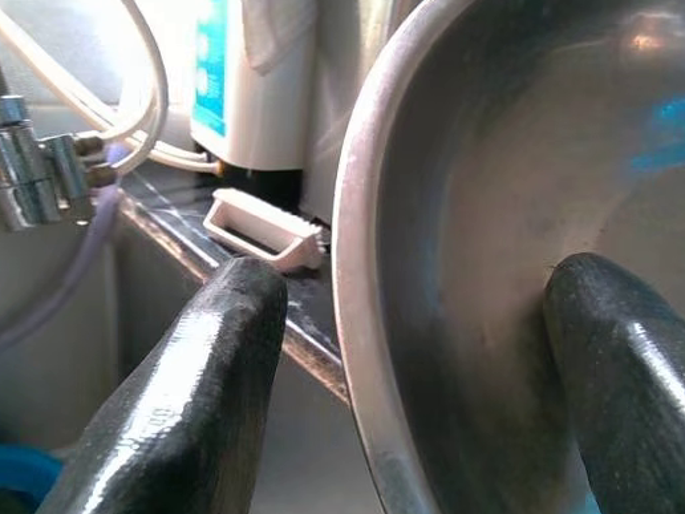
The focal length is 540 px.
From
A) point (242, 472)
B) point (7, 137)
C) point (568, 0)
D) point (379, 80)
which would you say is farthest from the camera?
point (7, 137)

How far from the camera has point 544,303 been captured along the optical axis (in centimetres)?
10.3

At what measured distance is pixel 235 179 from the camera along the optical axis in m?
0.391

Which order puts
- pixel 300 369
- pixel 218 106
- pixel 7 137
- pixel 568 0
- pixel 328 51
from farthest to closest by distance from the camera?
pixel 218 106 > pixel 328 51 > pixel 300 369 > pixel 7 137 > pixel 568 0

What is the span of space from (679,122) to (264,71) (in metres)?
0.254

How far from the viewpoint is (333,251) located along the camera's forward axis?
8.0cm

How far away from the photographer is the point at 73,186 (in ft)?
0.753

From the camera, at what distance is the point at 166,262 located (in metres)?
0.329

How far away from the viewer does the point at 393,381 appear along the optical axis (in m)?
0.071

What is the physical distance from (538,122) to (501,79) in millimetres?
15

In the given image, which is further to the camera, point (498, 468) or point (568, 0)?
point (568, 0)

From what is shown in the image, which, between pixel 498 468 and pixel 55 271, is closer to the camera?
pixel 498 468

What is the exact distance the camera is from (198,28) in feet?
1.212

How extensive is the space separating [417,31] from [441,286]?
0.049 m

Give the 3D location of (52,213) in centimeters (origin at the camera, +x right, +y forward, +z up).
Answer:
(-11.8, 22.1, 1.8)

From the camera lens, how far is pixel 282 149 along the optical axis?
36.1 cm

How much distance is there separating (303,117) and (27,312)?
237 mm

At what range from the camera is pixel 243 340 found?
2.92 inches

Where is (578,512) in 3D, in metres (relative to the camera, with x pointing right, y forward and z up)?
(0.042, 0.090, -0.045)

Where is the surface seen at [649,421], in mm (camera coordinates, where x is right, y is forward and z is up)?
(37, 60, -20)

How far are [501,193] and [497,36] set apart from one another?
0.035 m

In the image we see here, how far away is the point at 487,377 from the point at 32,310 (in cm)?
37.5

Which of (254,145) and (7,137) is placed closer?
(7,137)
